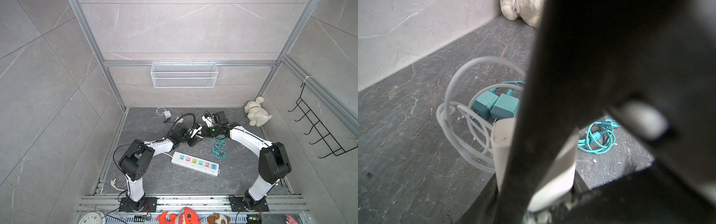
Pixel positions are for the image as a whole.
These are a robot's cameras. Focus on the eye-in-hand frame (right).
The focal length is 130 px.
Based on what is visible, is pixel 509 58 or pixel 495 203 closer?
pixel 495 203

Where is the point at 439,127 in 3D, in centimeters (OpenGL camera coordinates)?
(-17.8, -3.7, -22.6)

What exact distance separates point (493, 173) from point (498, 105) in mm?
107

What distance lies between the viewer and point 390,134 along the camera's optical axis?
21.2 cm

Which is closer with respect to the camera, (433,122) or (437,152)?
(437,152)

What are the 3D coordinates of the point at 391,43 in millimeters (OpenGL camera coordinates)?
(-343, 135, -292)

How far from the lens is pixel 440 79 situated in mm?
292

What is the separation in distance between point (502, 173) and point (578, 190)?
0.044 m

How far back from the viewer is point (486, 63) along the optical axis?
34.1 centimetres

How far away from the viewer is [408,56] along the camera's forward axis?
328 mm

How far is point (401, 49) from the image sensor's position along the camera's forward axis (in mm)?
311

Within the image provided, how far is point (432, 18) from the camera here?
0.344 meters

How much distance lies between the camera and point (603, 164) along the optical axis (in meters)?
0.216

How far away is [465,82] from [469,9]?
295 mm

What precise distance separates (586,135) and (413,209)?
0.885 ft

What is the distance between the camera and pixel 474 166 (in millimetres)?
195

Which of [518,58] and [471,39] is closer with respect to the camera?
[518,58]

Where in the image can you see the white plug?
(503, 151)
